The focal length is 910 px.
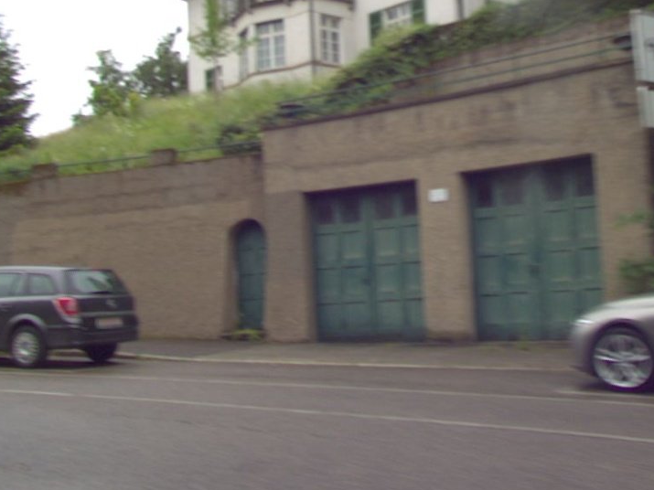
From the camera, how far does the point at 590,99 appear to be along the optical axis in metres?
13.7

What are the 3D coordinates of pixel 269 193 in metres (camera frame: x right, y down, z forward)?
(-1.07, -0.95, 17.15)

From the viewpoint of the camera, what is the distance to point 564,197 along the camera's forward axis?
14.3 metres

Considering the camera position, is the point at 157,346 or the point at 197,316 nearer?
the point at 157,346

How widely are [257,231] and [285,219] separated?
1181mm

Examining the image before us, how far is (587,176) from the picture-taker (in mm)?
14090

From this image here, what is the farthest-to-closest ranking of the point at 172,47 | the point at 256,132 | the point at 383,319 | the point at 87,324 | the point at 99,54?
the point at 172,47 → the point at 99,54 → the point at 256,132 → the point at 383,319 → the point at 87,324

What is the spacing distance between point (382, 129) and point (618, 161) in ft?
14.0

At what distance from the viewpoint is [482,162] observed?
14.8 m

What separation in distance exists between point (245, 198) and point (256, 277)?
1509 mm

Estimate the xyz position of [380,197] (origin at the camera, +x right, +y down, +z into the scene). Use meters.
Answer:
(0.95, -0.83, 16.32)

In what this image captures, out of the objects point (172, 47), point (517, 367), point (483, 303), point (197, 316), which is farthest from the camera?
point (172, 47)

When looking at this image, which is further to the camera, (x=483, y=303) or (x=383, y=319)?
(x=383, y=319)

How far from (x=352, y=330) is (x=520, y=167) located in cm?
421

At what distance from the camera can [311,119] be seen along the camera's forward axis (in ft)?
64.6

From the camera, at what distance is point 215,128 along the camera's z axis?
22.5 metres

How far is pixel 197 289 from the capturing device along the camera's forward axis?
1796cm

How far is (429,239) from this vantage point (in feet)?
50.5

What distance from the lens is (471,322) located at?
49.2 ft

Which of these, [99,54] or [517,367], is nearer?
[517,367]

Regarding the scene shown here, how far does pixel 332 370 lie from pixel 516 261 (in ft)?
14.8

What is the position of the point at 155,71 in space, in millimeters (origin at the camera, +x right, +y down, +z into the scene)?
(-7925, -7820, 42357)

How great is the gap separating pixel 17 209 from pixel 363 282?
8363mm
